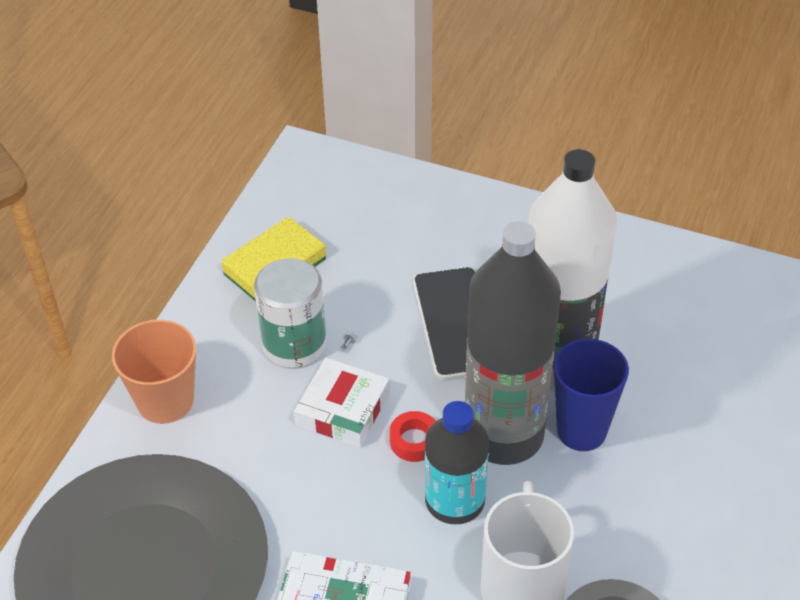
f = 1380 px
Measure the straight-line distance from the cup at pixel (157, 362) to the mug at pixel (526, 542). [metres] Around 0.46 m
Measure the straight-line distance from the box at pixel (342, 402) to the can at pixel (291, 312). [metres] Around 0.11 m
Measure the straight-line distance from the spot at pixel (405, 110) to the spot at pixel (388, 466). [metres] Around 1.29 m
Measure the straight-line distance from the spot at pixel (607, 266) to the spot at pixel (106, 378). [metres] Around 1.47 m
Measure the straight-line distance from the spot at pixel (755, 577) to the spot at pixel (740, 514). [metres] Around 0.07 m
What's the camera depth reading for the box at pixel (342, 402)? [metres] Around 1.50 m
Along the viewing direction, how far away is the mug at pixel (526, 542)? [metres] Around 1.38 m
